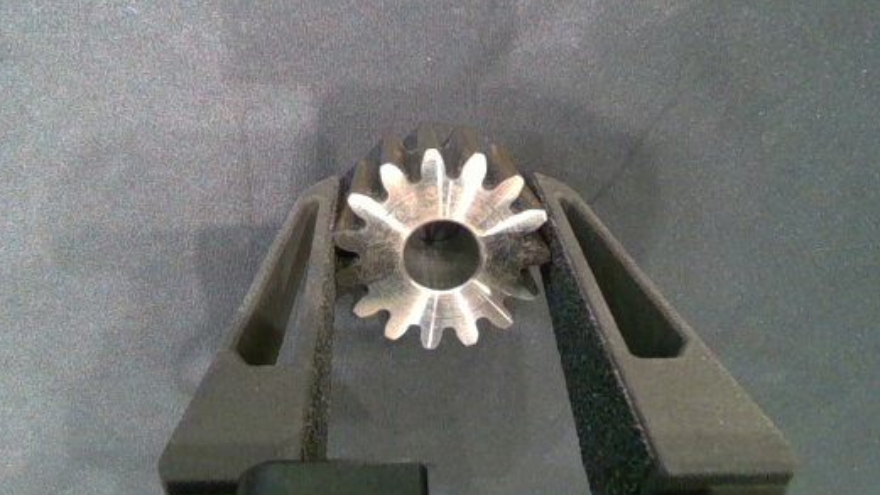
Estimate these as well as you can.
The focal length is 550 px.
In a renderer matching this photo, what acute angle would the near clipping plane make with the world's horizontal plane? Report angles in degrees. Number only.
27
